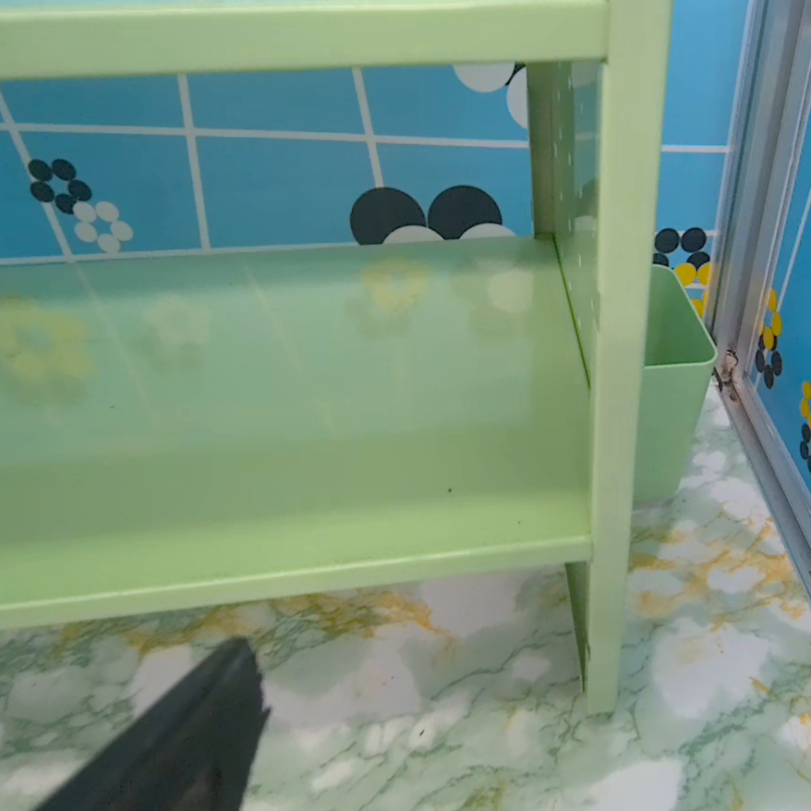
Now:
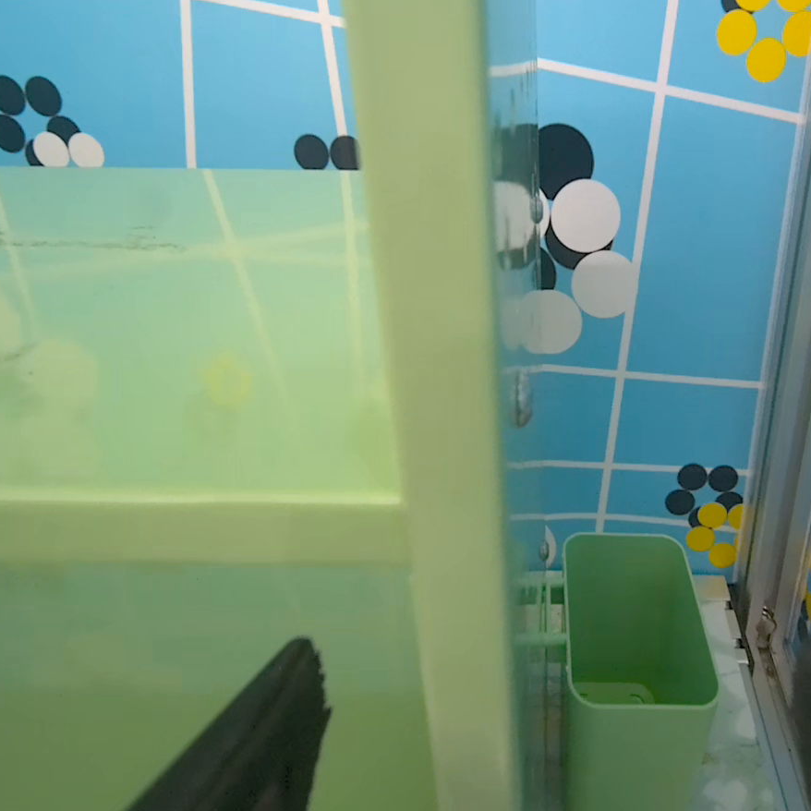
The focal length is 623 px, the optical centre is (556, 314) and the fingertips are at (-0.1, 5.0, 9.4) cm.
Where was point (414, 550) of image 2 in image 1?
[609, 45]
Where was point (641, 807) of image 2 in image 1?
[654, 456]
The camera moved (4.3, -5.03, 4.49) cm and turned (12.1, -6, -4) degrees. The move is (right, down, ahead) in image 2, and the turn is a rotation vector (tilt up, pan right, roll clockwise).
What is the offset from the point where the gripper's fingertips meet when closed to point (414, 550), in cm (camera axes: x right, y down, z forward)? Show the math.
In image 1: (609, 45)
Lens distortion: small, but non-square pixels can throw off triangulation
Depth ~ 7.7 cm
Right of the camera = (x - centre x) * depth / focal length = (414 - 556) * 7.7 / 623 = -1.8 cm
Down from the camera = (y - centre y) * depth / focal length = (550 - 314) * 7.7 / 623 = 2.9 cm
From the fingertips = (right, down, depth) - fingertips = (-1.8, 2.9, 7.7) - (-0.1, 5.0, 9.4) = (-1.7, -2.1, -1.7) cm
Is that point where the fingertips would close? no
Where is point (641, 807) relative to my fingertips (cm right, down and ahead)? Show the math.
In image 1: (654, 456)
Lens distortion: small, but non-square pixels can throw off triangulation
Depth ~ 26.0 cm
Right of the camera ~ 3.5 cm
Down from the camera ~ 19.4 cm
From the fingertips = (right, down, depth) - fingertips = (3.5, 19.4, 26.0) - (-0.1, 5.0, 9.4) = (3.6, 14.4, 16.6) cm
Is that point where the fingertips would close? no
